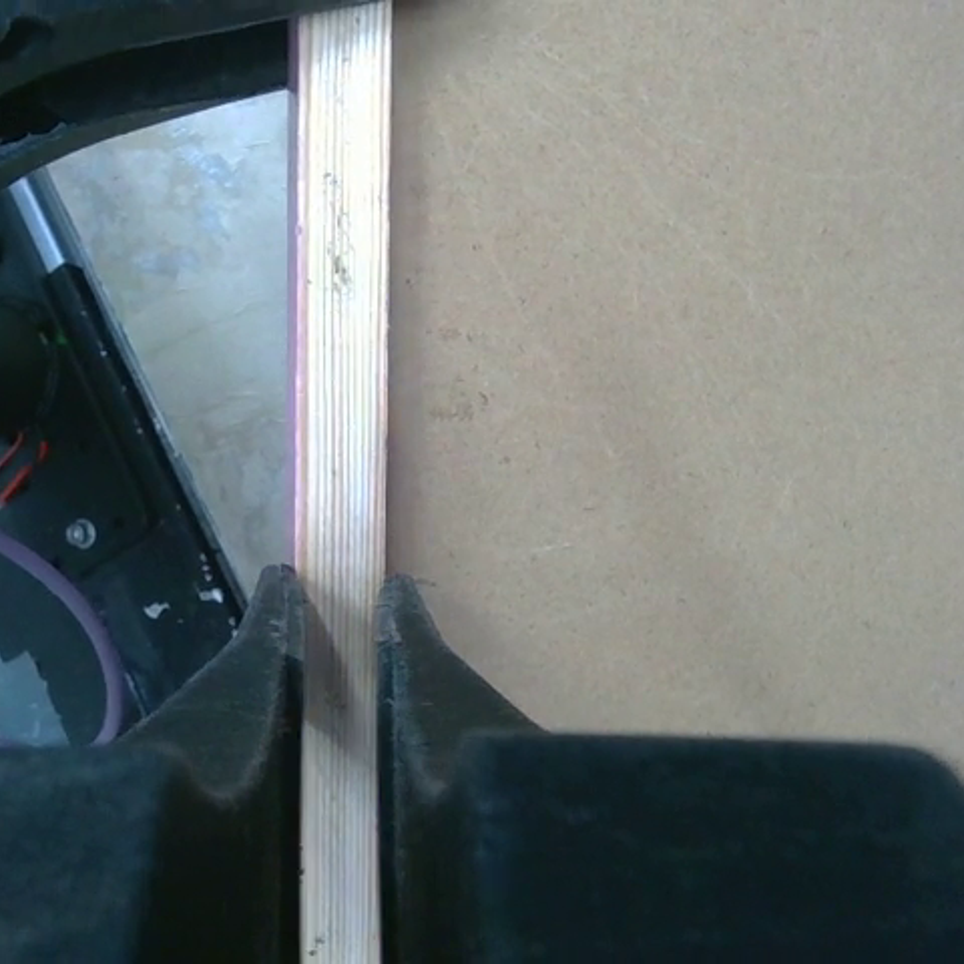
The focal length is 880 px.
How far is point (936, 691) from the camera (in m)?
0.174
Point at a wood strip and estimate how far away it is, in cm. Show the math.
Location: (322, 390)
Edge pixels: (298, 483), (384, 483)
Size in pixels = 384 − 298 = 86 px
True size ≈ 1.4 cm
Depth = focal length × true size / size in pixels = 880 × 1.4 / 86 = 14.3 cm
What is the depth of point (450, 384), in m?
0.160
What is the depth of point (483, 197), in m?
0.160
